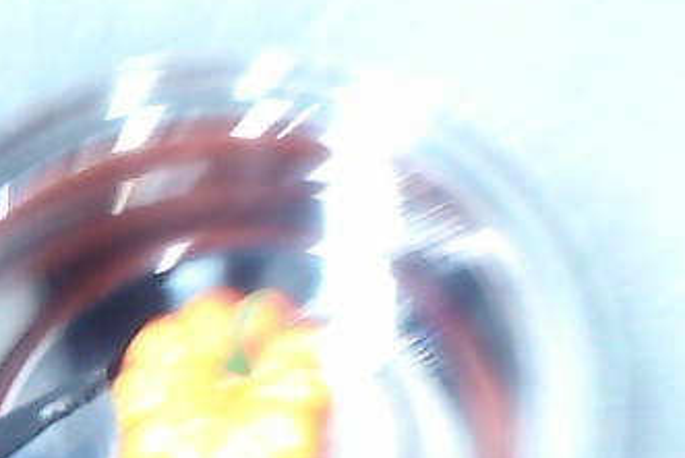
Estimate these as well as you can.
**Does the orange pumpkin at pixel (224,409) appear on the right-hand side relative to the gripper?**
no

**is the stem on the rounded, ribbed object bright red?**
No, the stem is green.

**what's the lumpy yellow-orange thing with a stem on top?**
It looks like a small pumpkin, possibly a toy one.

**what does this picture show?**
A blurry, overexposed close-up of a yellow-orange pumpkin-like object with a green stem, in front of curved reddish-brown and dark shapes with a bright white glare down the middle and a pale background.

